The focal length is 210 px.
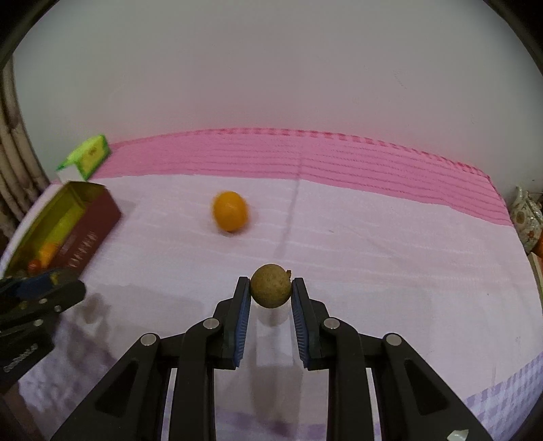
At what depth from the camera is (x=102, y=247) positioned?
0.198 metres

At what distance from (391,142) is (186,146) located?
1.263 ft

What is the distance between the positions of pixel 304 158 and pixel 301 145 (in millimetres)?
43

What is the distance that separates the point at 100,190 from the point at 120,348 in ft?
0.613

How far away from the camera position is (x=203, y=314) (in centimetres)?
15.1

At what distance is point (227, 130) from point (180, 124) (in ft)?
0.378

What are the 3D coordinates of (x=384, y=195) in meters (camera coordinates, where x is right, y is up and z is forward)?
(0.145, 0.045, 0.236)

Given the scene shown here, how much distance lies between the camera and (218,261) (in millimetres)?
185

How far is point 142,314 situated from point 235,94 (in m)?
0.368

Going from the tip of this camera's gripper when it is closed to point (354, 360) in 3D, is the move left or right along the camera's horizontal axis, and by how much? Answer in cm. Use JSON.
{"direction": "right", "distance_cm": 2.6}

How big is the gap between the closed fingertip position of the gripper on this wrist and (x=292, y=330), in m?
0.042

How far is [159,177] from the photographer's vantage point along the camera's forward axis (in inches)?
11.14

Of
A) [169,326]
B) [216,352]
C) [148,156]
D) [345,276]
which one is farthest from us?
[148,156]

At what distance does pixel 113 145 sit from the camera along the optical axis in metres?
0.421

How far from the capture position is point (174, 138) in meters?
0.373

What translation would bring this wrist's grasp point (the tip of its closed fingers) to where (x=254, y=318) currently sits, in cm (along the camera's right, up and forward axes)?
(-1.3, -3.0, 2.0)

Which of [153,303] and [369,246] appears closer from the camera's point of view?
[153,303]

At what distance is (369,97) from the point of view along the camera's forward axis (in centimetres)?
27.7

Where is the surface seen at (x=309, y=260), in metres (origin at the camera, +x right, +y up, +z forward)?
(0.034, -0.026, 0.181)

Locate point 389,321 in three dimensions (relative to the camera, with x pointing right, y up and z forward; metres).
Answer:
(0.097, -0.074, 0.138)

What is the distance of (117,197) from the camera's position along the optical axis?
262 mm

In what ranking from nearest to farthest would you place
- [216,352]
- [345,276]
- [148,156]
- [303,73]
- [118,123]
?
1. [216,352]
2. [345,276]
3. [303,73]
4. [148,156]
5. [118,123]

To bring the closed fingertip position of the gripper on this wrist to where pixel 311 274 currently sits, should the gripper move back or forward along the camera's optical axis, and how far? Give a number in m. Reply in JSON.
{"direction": "forward", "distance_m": 0.042}

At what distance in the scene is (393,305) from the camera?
0.146 meters

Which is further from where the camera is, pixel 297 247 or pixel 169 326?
pixel 297 247

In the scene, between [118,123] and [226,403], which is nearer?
[226,403]

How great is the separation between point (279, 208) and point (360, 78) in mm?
271
